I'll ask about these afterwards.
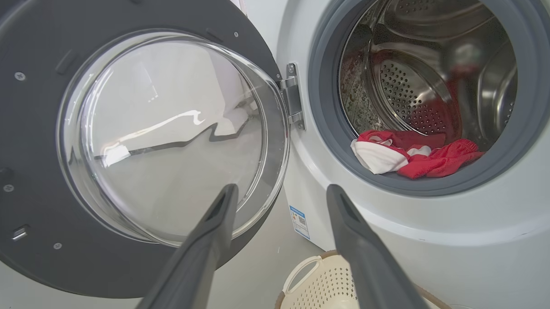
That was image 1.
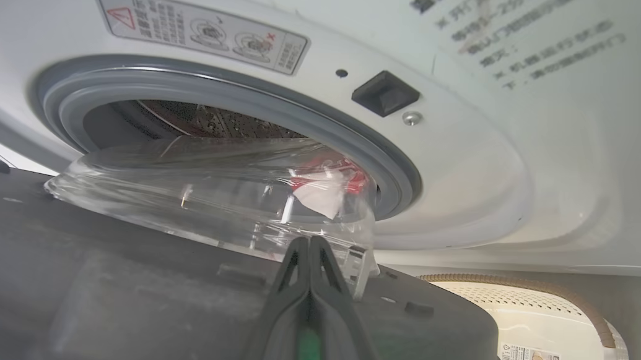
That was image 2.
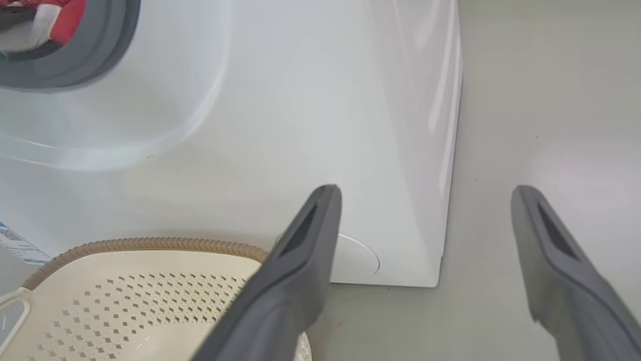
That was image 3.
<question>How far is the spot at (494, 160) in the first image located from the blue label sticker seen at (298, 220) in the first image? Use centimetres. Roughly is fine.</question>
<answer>48 centimeters.</answer>
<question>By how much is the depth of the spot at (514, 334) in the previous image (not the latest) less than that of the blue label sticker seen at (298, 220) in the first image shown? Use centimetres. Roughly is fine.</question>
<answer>18 centimeters.</answer>
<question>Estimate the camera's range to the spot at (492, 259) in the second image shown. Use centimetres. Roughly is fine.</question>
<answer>35 centimeters.</answer>
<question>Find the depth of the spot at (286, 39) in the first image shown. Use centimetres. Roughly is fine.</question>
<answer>40 centimeters.</answer>
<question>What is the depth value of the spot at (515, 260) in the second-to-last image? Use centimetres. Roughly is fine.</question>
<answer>34 centimeters.</answer>
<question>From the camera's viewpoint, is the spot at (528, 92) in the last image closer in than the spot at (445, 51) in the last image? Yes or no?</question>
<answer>No.</answer>
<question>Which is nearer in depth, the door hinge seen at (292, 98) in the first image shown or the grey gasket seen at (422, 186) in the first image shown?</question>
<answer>The grey gasket.</answer>
